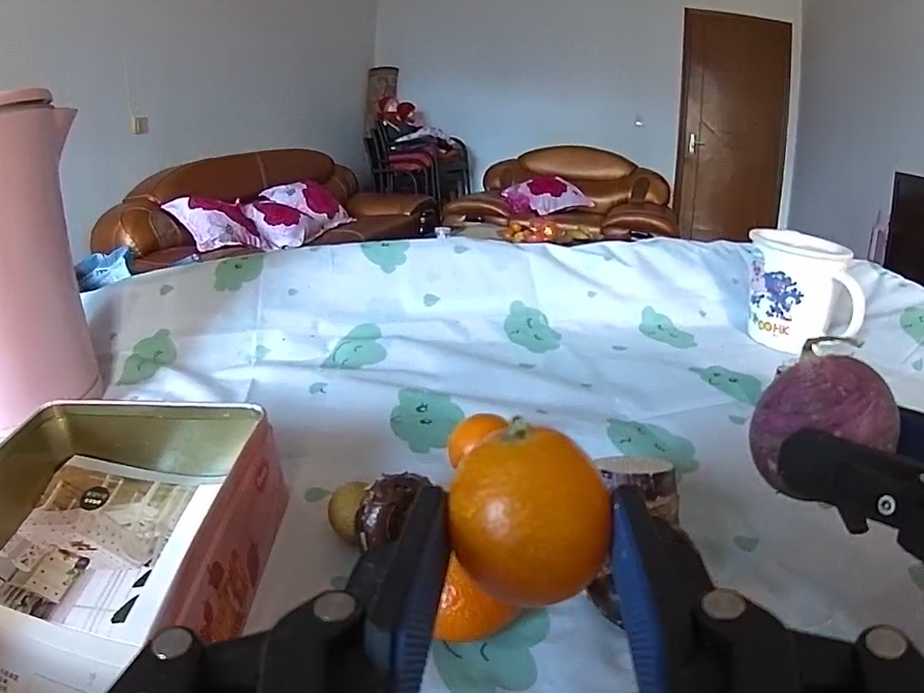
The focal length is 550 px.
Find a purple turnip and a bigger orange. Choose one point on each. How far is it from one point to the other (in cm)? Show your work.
Purple turnip: pixel (833, 393), depth ≈ 14.5 cm
Bigger orange: pixel (527, 495), depth ≈ 10.4 cm
Offset in the image plane ≈ 9.1 cm
Depth offset = 14.5 - 10.4 = 4.1 cm
Distance = sqrt(offset in the image plane^2 + depth offset^2) = sqrt(9.1^2 + 4.1^2) = 10.0 cm
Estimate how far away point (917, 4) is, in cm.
166.1
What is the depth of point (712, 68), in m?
3.74
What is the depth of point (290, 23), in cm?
305.5
